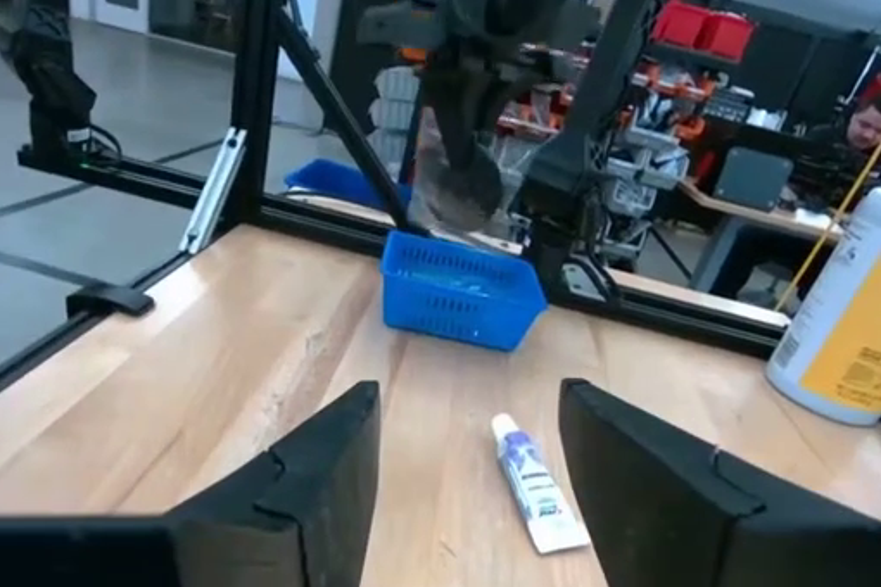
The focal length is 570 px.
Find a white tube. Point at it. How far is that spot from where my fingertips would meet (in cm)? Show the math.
Where the fingertips would meet: pixel (467, 403), depth ≈ 10.9 cm
White tube: pixel (558, 534), depth ≈ 34.1 cm
Forward = object depth − fingertip depth = 34.1 − 10.9 = 23.2 cm
Right of the fingertips ≈ 7.8 cm
Down from the fingertips ≈ 11.9 cm
Straight-line distance = √(forward² + right² + down²) = √(23.2² + 7.8² + 11.9²) = 27.2 cm
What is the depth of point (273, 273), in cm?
57.2
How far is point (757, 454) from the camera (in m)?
0.472
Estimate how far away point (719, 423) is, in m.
0.503
